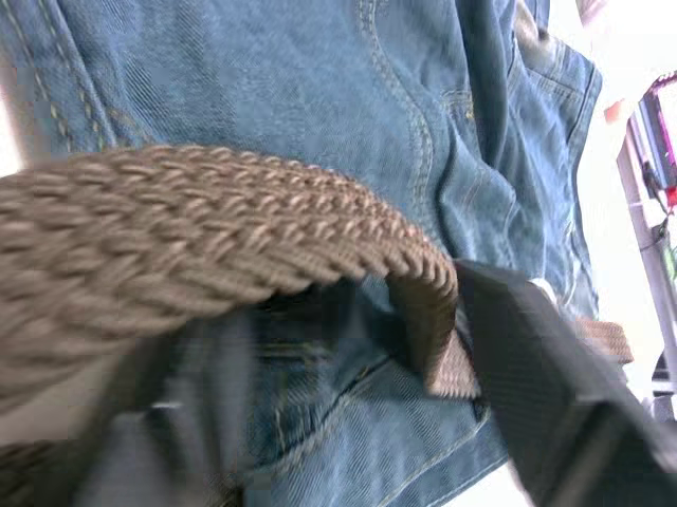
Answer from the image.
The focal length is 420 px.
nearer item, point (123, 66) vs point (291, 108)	point (123, 66)
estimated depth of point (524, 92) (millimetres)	305
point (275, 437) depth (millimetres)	93
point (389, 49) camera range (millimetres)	180
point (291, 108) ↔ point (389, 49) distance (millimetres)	88
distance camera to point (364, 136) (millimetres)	140
